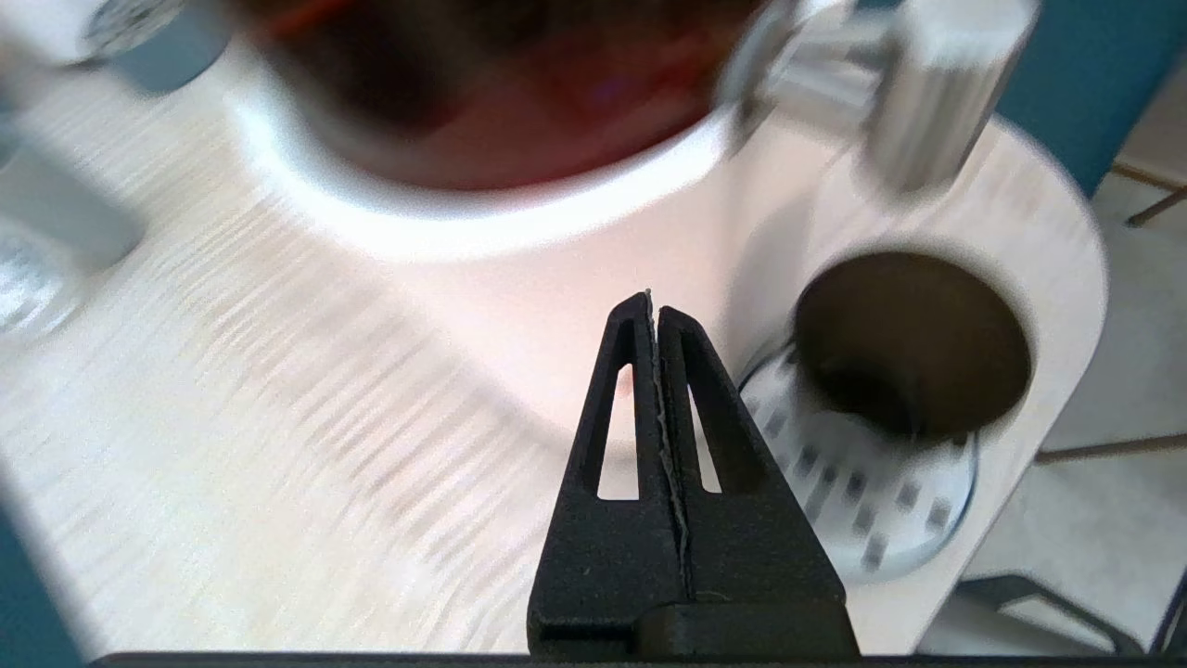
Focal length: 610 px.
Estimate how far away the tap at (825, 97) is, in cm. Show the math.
True size ≈ 6.3 cm
Endpoints: (718, 97), (998, 97)
Size in pixels = 998 - 718 = 280 px
Distance from the camera = focal length * true size / size in pixels = 610 * 6.3 / 280 = 13.7 cm
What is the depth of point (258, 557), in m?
0.39
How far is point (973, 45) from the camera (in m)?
0.12
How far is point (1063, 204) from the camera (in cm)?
37.7
